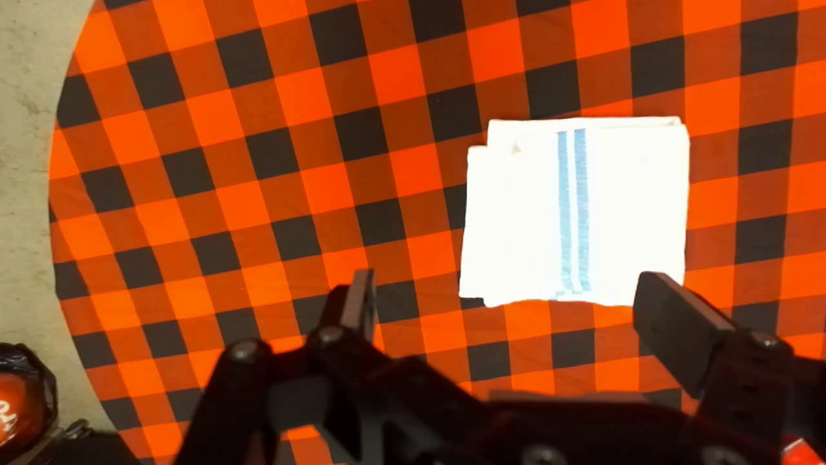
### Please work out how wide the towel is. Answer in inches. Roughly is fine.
7 inches.

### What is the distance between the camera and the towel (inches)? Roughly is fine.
15 inches.

